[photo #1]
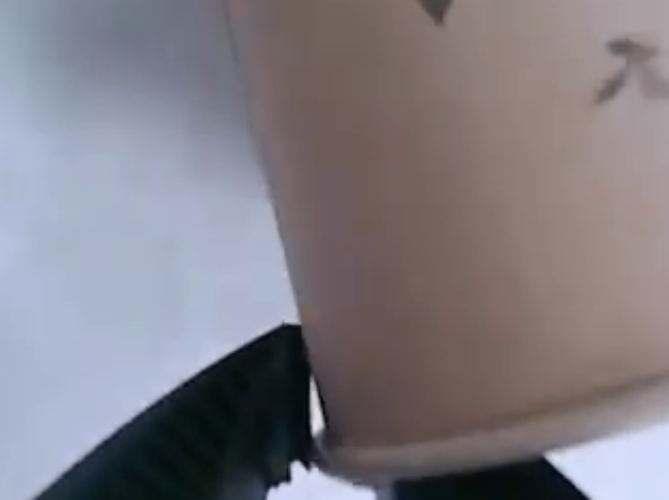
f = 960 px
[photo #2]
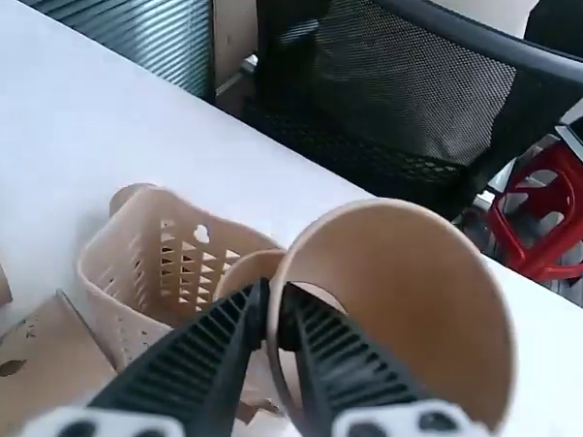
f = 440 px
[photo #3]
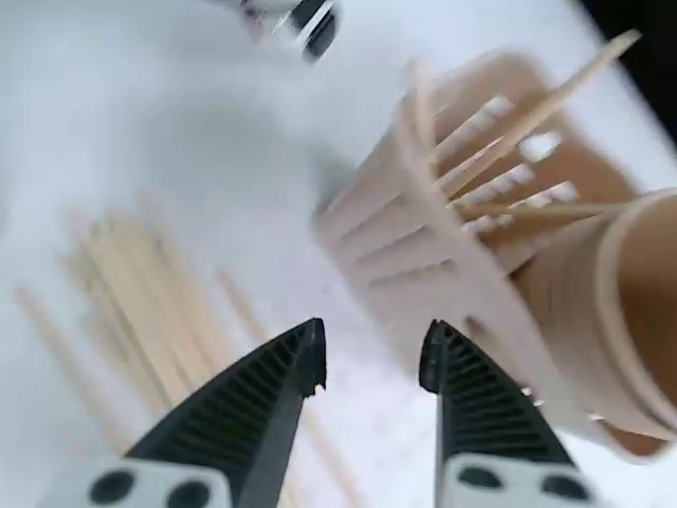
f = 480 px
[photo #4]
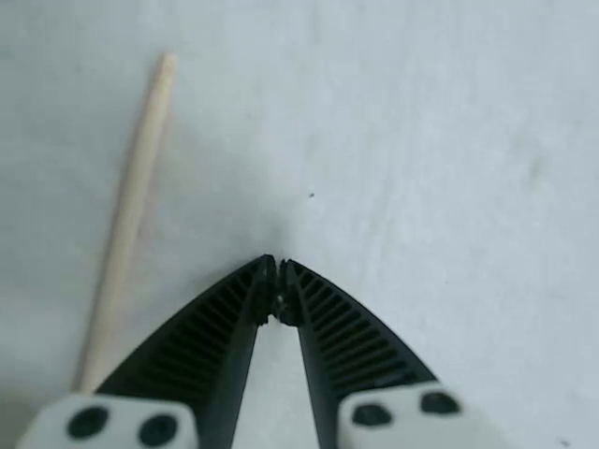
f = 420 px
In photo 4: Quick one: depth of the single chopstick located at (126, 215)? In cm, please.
about 12.8 centimetres
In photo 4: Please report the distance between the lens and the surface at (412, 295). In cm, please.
about 16.8 centimetres
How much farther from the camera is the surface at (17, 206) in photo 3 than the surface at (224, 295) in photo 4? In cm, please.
15.5 centimetres
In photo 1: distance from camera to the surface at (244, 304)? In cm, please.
about 17.4 centimetres
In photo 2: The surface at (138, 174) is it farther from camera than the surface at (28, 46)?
no
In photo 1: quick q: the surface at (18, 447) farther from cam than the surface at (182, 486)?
yes
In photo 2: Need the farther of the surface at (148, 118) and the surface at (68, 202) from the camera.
the surface at (148, 118)
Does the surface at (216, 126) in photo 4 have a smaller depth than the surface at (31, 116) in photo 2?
yes
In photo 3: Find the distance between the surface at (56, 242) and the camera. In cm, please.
about 26.7 centimetres
